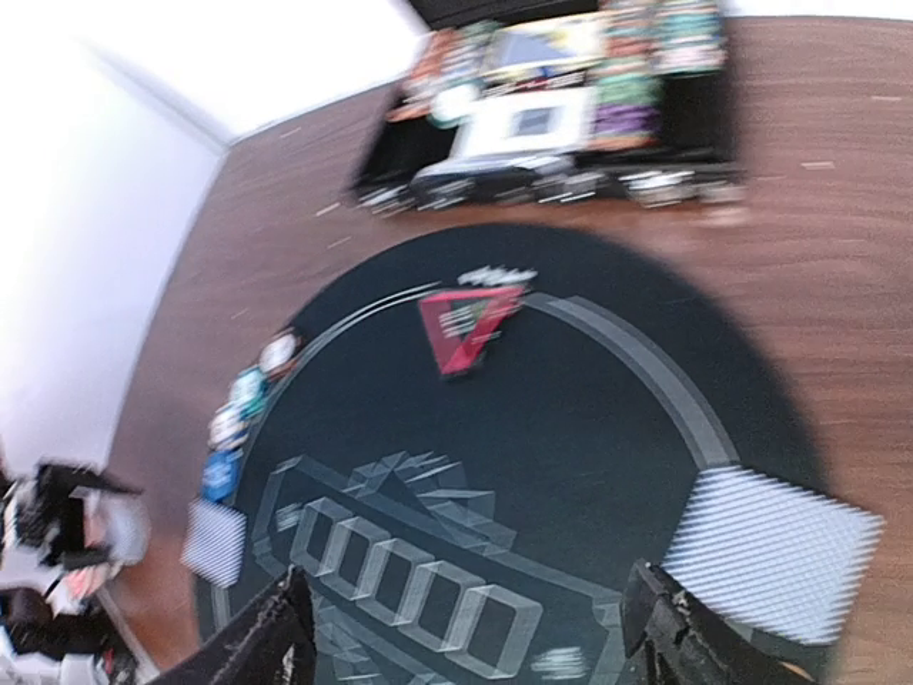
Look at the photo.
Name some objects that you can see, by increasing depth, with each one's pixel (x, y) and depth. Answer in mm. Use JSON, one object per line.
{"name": "white card", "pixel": [763, 552], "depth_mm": 176}
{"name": "black tray", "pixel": [695, 153], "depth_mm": 230}
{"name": "black round mat", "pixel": [491, 523], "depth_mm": 251}
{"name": "white card", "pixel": [559, 120], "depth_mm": 298}
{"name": "red triangle", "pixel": [458, 324], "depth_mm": 298}
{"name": "white card", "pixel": [216, 538], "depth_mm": 361}

